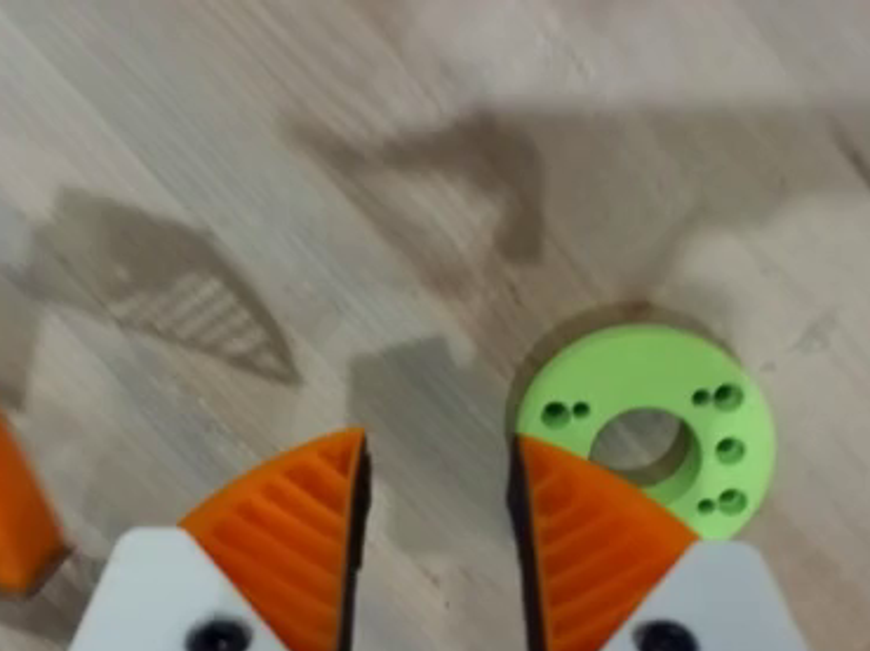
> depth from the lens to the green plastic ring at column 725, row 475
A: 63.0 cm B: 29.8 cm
B
